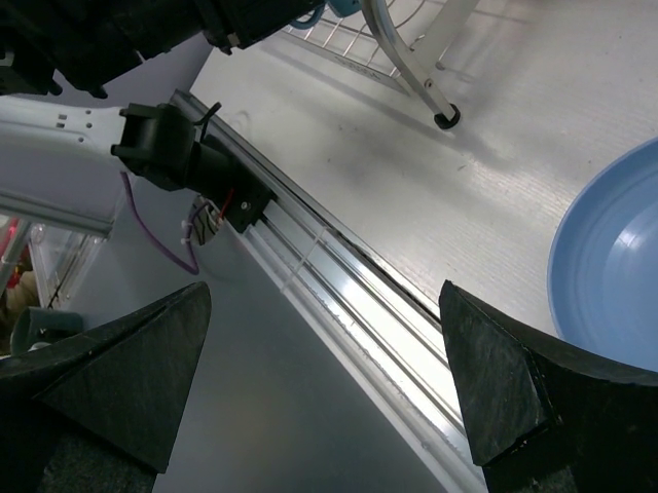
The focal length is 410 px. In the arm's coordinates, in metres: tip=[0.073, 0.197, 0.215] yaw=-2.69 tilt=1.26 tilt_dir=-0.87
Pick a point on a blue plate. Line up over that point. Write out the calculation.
Blue plate: pixel (604, 252)
Where the gripper would land: (503, 333)
Error right in the picture ≈ 0.075 m
Error up in the picture ≈ 0.050 m
Picture right, in the arm's axes = (cos(yaw), sin(yaw)) = (cos(-2.69), sin(-2.69)) = (-0.900, -0.436)
Picture up, in the arm's axes = (-sin(yaw), cos(yaw)) = (0.436, -0.900)
Move = error right × picture right + error up × picture up = 0.075 × (-0.900, -0.436) + 0.050 × (0.436, -0.900) = (-0.046, -0.078) m
Goal = tip + move = (0.073, 0.197) + (-0.046, -0.078) = (0.027, 0.119) m
Distance to move = √((-0.046)² + (-0.078)²) = 0.091 m
Lined up before the move (within 0.02 m)? 0.091 ≥ 0.02, so no
